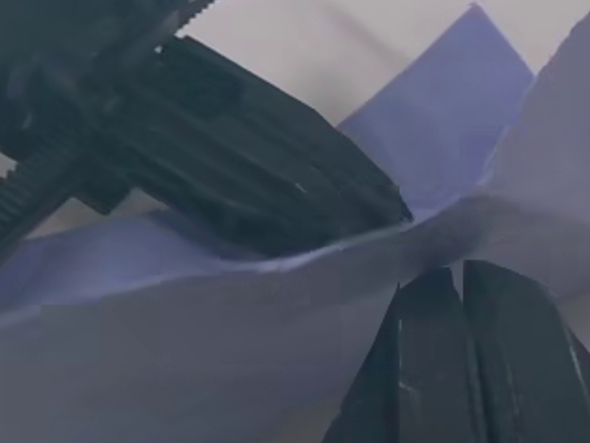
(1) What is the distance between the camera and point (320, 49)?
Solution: 9.1 inches.
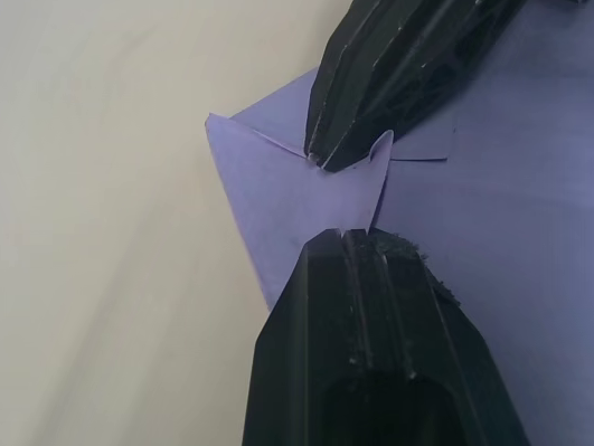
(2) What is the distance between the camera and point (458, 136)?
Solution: 4.3 inches.
